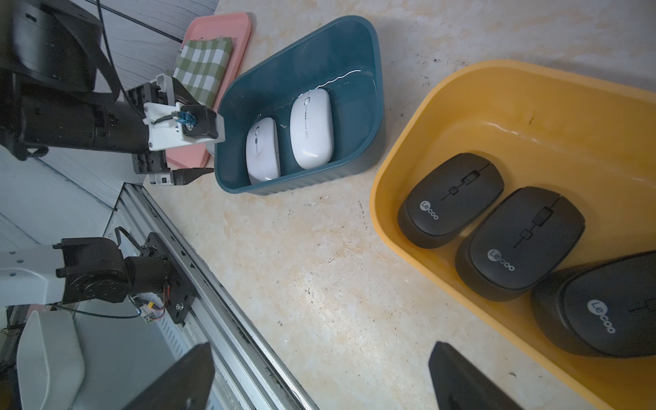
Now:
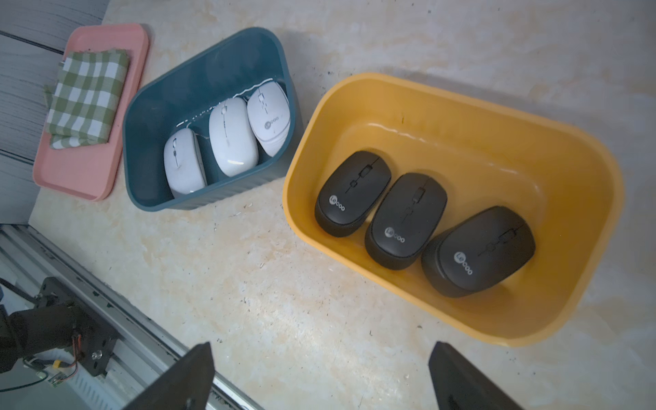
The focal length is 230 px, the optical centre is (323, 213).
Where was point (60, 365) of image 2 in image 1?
[153, 307]
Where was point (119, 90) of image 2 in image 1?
[222, 75]
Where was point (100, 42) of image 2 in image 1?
[211, 31]
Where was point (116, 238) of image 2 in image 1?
[204, 208]
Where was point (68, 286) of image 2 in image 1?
[164, 241]
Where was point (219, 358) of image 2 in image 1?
[278, 341]
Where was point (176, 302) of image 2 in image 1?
[246, 276]
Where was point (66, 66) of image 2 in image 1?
[183, 52]
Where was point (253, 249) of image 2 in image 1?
[324, 242]
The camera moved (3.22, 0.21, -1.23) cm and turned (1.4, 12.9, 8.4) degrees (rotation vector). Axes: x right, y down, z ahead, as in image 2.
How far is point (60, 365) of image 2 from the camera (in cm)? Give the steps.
In image 1: (153, 307)
Lens distortion: small, but non-square pixels can throw off triangulation
Depth ≈ 35.6 cm
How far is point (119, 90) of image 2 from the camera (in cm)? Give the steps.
In image 1: (222, 75)
Lens distortion: small, but non-square pixels can throw off triangulation
Depth ≈ 39.7 cm
